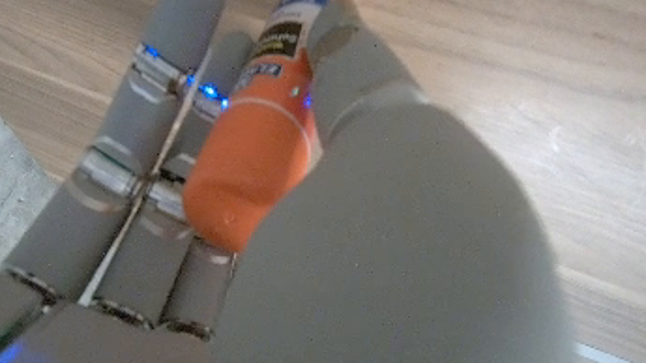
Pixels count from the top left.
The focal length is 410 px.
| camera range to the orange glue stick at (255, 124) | 4.3 inches |
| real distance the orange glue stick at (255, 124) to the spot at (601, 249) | 7.8 inches |
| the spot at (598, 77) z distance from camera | 6.3 inches |
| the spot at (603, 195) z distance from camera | 7.8 inches |
